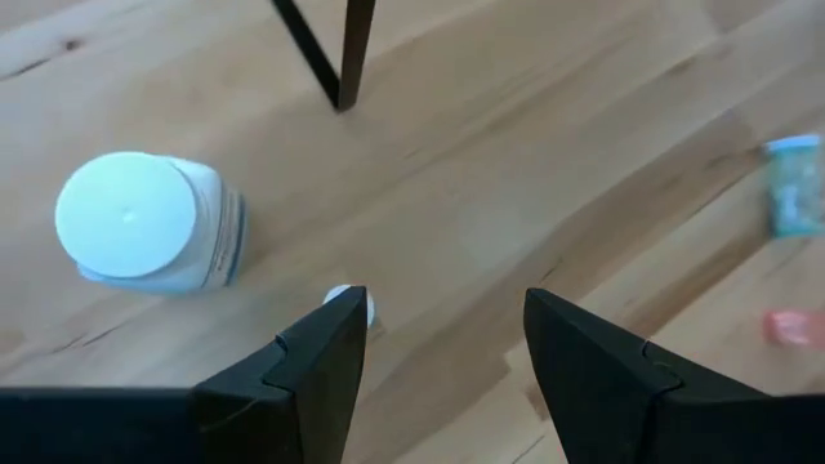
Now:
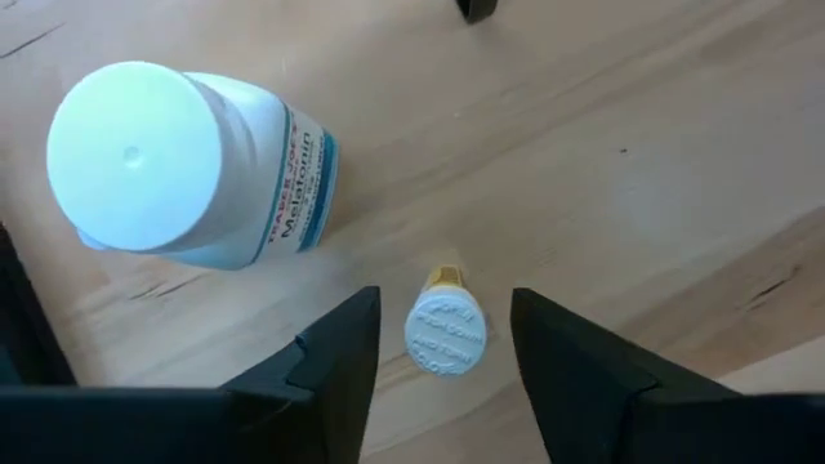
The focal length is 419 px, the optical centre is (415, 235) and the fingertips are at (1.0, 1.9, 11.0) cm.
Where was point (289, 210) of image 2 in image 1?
[222, 250]
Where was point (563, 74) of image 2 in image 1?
[408, 144]
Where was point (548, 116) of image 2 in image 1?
[401, 173]
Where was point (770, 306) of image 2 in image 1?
[550, 284]
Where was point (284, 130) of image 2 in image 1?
[220, 192]
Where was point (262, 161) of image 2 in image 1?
[211, 214]
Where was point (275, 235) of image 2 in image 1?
[214, 268]
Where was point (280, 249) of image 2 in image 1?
[215, 280]
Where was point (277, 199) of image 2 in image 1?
[217, 241]
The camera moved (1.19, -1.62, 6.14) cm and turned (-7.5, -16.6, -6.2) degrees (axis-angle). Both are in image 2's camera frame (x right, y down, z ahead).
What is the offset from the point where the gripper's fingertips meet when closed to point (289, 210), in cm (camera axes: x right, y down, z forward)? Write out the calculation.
In image 1: (222, 250)
Lens distortion: small
With the camera's turn undone = (222, 250) rotated by (7.5, 16.6, 6.2) degrees = (357, 183)
Parallax in x = 357 - 289 = 68 px
Pixels from centre = 357 - 415 = -58 px
Depth = (focal length * move right - pixels from centre * move ahead) / parallax = (419 * 1.19 - (-58) * 6.14) / 68 = (498.61 - (-356.12)) / 68 = 854.73 / 68 = 12.6 cm
Right of the camera = (x - centre x) * depth / focal length = (289 - 415) * 12.6 / 419 = -3.8 cm
Down from the camera = (y - centre y) * depth / focal length = (210 - 235) * 12.6 / 419 = -0.8 cm
From the fingertips = (right, down, depth) - fingertips = (-3.8, -0.8, 12.6) - (1.0, 1.9, 11.0) = (-4.8, -2.7, 1.6) cm
Between the fingers? no
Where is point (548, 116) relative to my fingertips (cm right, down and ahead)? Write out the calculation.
In image 1: (401, 173)
Lens distortion: small, but the point shifts too little to triangulate reliably
Depth by eye ~ 15.9 cm
Right of the camera = (x - centre x) * depth / focal length = (548 - 415) * 15.9 / 419 = 5.0 cm
Down from the camera = (y - centre y) * depth / focal length = (116 - 235) * 15.9 / 419 = -4.5 cm
From the fingertips = (right, down, depth) - fingertips = (5.0, -4.5, 15.9) - (1.0, 1.9, 11.0) = (4.0, -6.4, 4.9) cm
Between the fingers? no
